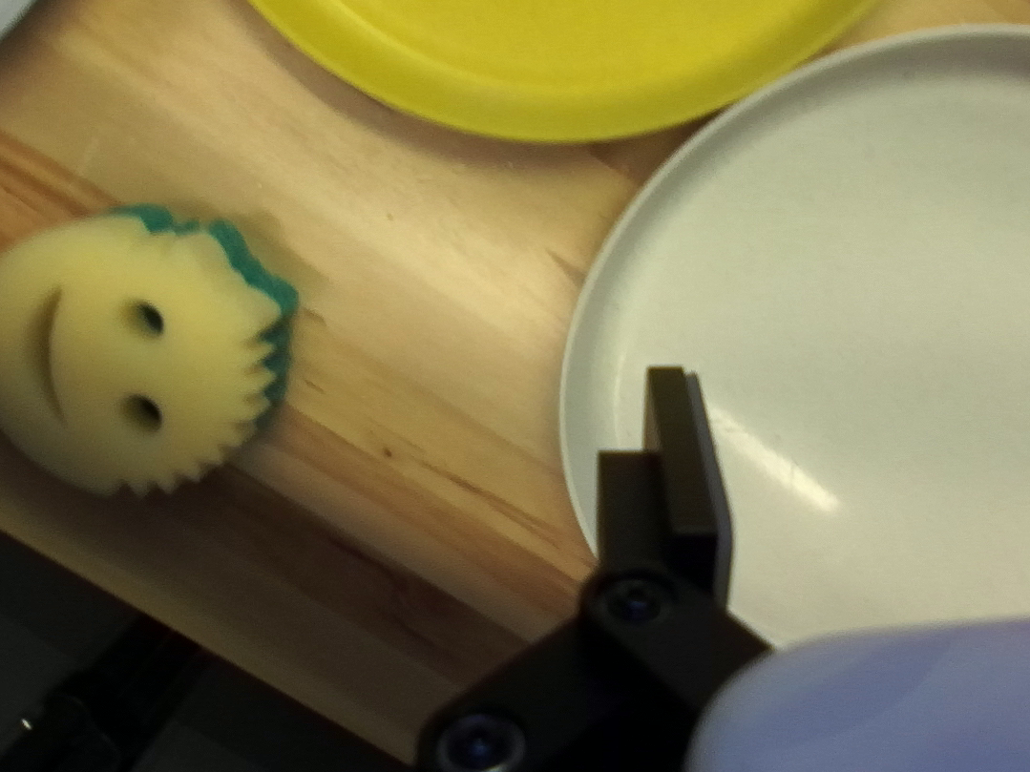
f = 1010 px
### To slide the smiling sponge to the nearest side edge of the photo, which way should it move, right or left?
left

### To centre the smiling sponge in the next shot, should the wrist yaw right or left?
left

